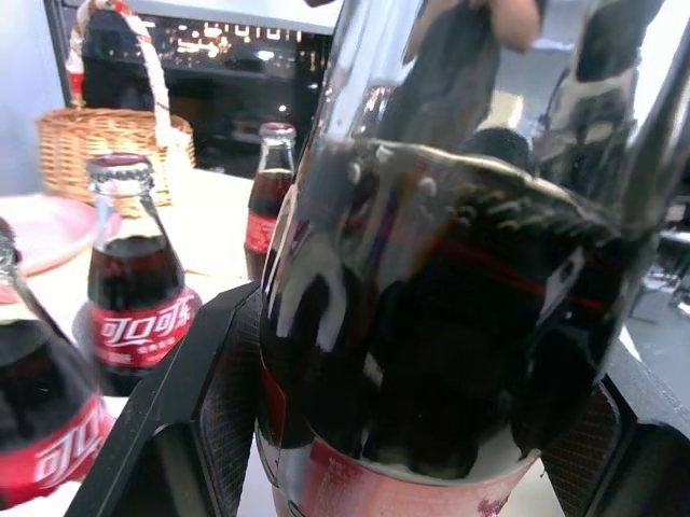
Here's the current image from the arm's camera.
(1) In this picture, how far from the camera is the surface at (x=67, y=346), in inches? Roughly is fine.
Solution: About 6 inches.
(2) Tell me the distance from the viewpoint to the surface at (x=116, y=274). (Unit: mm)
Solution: About 216 millimetres.
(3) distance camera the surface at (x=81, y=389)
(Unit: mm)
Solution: About 164 millimetres.
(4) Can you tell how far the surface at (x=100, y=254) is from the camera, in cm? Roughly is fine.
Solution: About 22 centimetres.
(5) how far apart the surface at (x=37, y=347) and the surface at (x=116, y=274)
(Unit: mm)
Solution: About 71 millimetres.
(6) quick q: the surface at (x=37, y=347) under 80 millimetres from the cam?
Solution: No.
